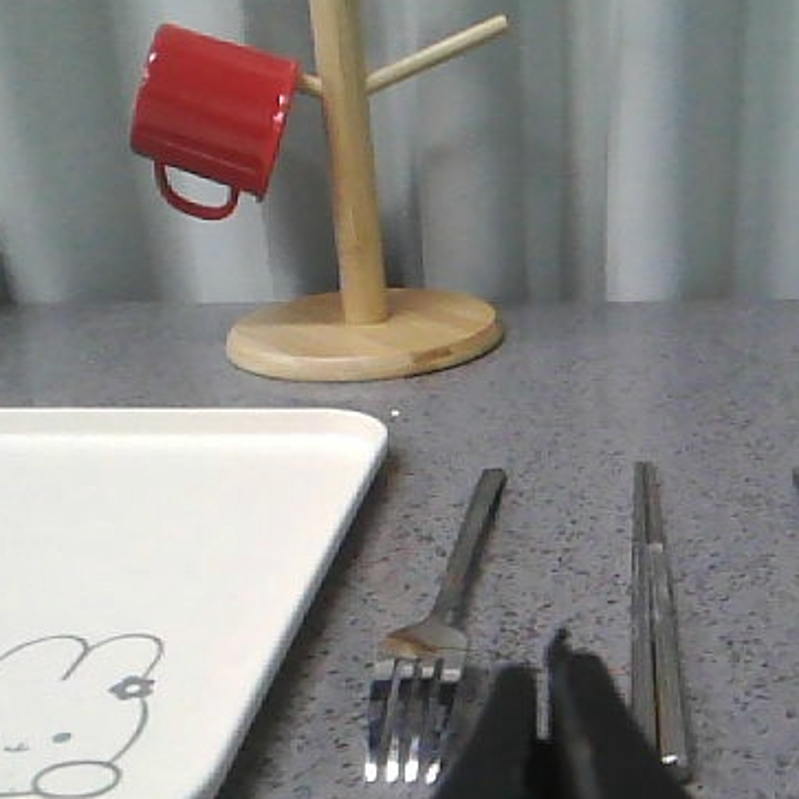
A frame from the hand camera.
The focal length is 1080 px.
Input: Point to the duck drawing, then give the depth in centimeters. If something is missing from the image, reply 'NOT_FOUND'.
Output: NOT_FOUND
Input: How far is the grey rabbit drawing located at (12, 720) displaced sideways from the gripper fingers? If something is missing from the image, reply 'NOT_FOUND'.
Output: Left by 13.9cm.
